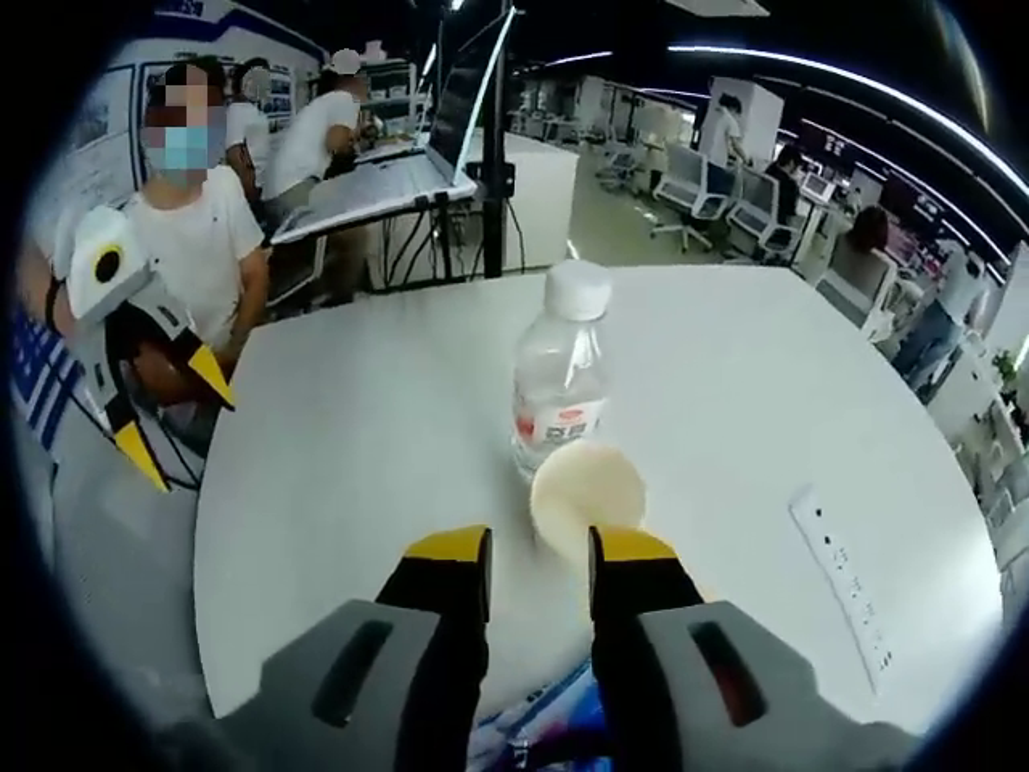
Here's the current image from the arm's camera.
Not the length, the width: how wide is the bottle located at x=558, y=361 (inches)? 2.0 inches, roughly.
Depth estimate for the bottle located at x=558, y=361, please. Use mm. 173 millimeters from the camera.
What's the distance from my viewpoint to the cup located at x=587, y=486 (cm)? Looks like 19.8 centimeters.
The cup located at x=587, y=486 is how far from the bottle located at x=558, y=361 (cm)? That's roughly 8.2 centimeters.
